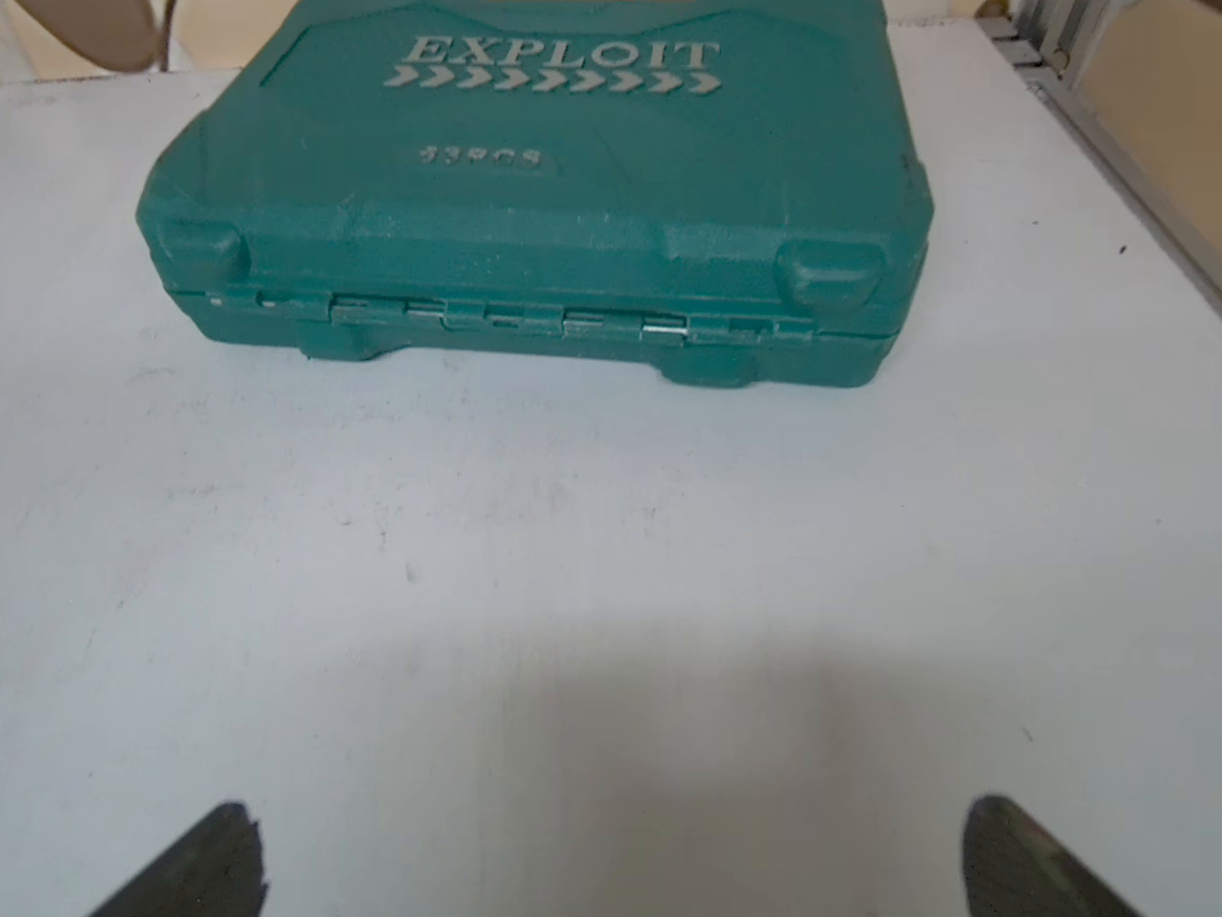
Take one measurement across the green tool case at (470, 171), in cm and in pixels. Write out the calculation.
Physical size: about 24.1 cm
Endpoints: (153, 169), (924, 176)
Apparent size = sqrt((924 - 153)^2 + (176 - 169)^2) = 771 px
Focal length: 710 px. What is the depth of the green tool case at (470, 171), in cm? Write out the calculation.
Depth = focal length * physical size / apparent size = 710 * 24.1 / 771 = 22.2 cm
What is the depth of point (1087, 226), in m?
0.279
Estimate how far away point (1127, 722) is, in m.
0.168
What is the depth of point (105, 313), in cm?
27.1
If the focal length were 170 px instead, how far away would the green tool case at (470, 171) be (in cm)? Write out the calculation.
Depth = focal length * physical size / apparent size = 170 * 24.1 / 771 = 5.3 cm
